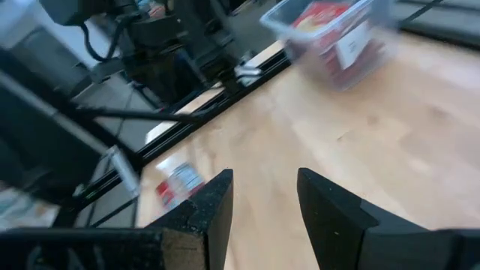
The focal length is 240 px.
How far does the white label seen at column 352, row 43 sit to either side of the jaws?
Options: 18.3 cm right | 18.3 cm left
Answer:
18.3 cm right
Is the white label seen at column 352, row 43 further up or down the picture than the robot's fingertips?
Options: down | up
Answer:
up
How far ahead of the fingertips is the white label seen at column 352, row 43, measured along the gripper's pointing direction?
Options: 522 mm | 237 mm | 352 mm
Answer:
352 mm
